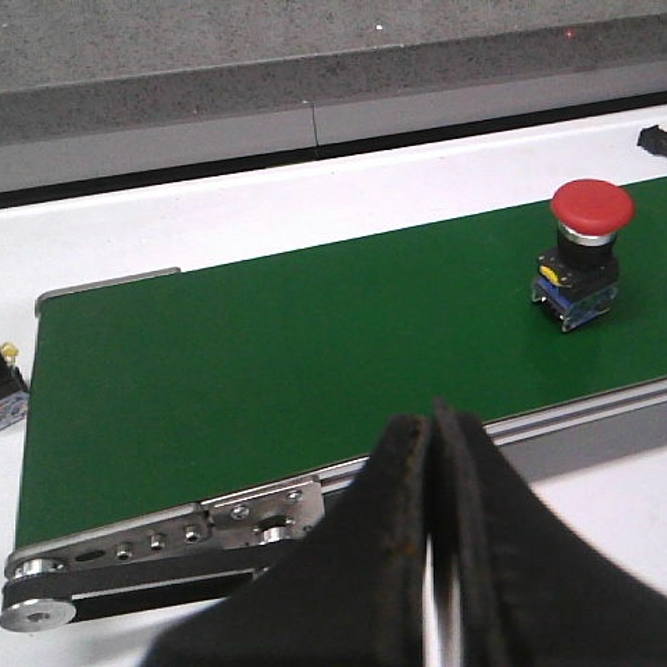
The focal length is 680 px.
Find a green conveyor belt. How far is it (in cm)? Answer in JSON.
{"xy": [184, 388], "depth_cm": 34.2}
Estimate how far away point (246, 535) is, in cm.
31.9
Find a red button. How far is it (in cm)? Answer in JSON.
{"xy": [591, 207], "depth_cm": 31.4}
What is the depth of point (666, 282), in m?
0.389
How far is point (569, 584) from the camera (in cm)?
6.7
